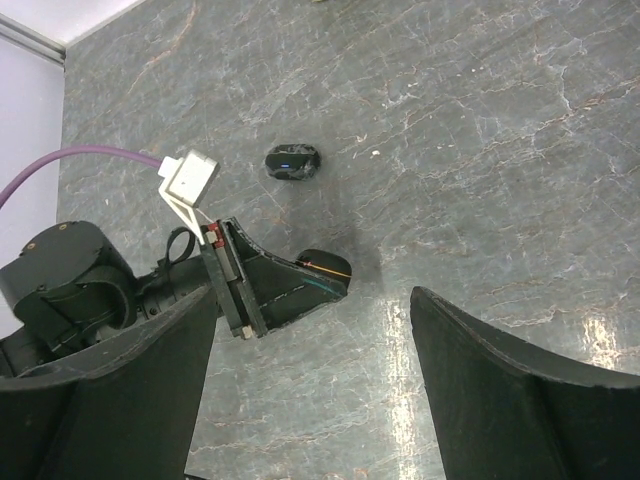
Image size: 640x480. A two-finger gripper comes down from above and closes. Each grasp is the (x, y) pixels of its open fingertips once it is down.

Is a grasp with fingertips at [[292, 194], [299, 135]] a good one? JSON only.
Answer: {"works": true}

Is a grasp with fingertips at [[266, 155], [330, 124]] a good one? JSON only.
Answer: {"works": false, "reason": "slips"}

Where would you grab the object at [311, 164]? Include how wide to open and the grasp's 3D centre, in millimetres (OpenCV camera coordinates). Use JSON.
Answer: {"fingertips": [[292, 190], [299, 139]], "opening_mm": 58, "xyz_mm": [-25, -86, 442]}

